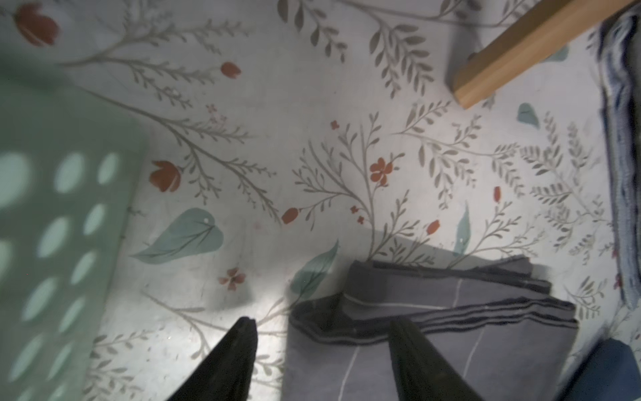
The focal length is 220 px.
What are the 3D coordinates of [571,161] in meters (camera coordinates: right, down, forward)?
(0.176, -0.025, 0.157)

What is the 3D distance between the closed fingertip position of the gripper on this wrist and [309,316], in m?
0.022

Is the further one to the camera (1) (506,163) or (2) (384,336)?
(1) (506,163)

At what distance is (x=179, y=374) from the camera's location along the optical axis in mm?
103

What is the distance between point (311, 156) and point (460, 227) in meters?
0.102

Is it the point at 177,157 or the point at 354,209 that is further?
the point at 354,209

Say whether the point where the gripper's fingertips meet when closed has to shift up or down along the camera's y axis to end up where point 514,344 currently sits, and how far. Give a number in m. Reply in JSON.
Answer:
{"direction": "down", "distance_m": 0.037}

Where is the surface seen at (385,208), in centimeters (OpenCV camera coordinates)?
(3.5, 0.4, 12.0)

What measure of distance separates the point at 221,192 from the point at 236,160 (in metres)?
0.014

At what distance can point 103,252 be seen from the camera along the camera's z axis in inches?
3.26

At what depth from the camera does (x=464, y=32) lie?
0.382 ft

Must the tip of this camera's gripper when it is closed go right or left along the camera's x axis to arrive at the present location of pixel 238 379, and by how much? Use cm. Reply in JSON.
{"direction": "left", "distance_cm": 2.9}

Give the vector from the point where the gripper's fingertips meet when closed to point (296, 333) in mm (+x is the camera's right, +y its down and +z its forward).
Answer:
(-11, 9, 11)

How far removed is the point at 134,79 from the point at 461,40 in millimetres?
150

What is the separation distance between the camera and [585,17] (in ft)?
0.241

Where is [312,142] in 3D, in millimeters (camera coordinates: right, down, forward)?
(-3, -25, 103)

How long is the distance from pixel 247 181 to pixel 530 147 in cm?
17.4

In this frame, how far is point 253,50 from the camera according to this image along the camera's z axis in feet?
0.297

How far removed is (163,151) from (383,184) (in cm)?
10.0

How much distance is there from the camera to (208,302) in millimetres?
102

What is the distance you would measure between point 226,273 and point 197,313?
0.021 m

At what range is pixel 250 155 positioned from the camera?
97 mm

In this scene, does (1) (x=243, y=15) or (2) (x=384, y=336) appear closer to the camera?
(1) (x=243, y=15)

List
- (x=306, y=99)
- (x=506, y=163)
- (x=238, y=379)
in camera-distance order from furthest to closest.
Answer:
(x=506, y=163) > (x=306, y=99) > (x=238, y=379)

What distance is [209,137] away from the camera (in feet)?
0.299

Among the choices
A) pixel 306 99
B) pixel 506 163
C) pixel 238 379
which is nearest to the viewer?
pixel 238 379

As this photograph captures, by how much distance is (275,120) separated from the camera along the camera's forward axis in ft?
0.319
